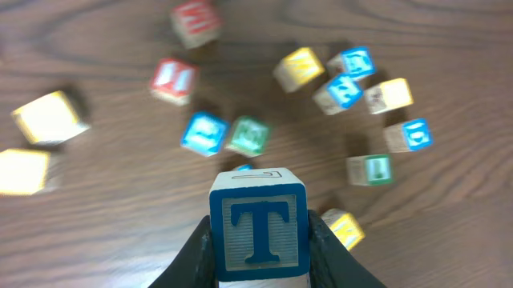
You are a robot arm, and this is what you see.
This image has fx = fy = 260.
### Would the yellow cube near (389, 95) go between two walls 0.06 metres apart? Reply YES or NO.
YES

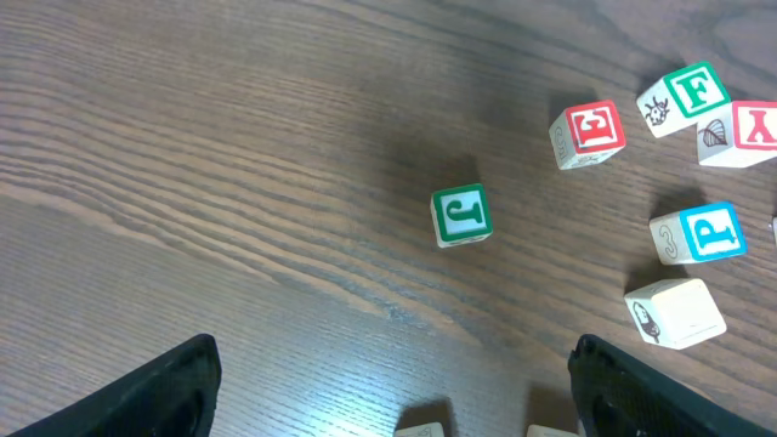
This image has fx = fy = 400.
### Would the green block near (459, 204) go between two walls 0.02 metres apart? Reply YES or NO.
NO

